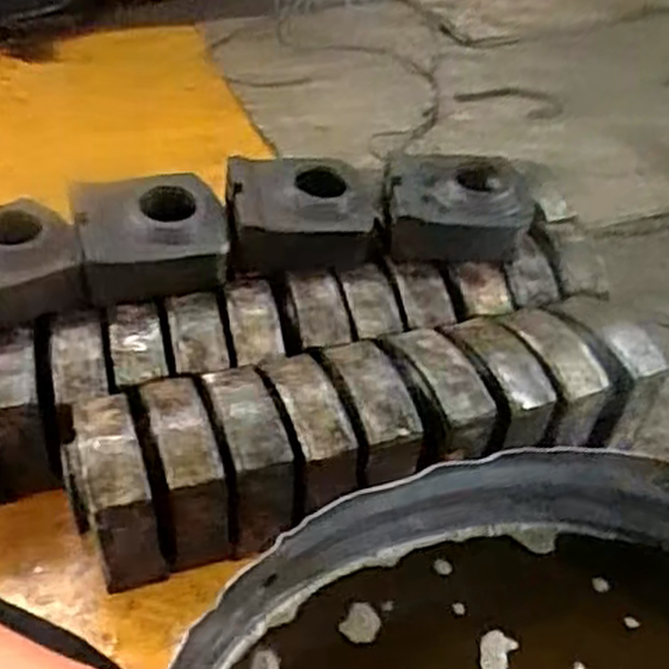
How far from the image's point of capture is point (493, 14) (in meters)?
2.444

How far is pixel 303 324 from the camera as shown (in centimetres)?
108.5

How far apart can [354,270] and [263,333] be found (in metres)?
0.161

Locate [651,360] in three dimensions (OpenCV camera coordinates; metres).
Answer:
(0.384, 0.033, 1.066)

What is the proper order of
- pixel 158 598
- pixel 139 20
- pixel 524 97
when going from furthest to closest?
1. pixel 139 20
2. pixel 524 97
3. pixel 158 598

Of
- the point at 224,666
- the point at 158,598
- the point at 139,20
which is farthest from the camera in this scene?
the point at 139,20

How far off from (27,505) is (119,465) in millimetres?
243

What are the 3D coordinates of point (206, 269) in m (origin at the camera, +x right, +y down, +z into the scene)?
(-0.164, -0.083, 1.089)

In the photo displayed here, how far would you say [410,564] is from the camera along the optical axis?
2.074 feet

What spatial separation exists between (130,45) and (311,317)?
4.853ft

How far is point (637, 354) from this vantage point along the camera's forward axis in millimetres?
1064

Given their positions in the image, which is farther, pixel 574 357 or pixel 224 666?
pixel 574 357

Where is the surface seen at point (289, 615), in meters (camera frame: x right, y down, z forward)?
(-0.032, 0.200, 0.596)

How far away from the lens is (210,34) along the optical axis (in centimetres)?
221.7

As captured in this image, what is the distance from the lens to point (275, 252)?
1102 mm

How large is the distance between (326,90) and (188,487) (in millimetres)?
1230

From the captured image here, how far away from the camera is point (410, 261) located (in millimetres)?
1154

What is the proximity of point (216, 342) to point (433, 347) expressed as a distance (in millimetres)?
266

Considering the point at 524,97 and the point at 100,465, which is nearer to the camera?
the point at 100,465

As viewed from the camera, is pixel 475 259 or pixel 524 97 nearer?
pixel 475 259

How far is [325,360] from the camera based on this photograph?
1012 mm

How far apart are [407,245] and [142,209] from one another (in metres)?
0.352

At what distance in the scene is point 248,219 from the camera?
110.8 centimetres
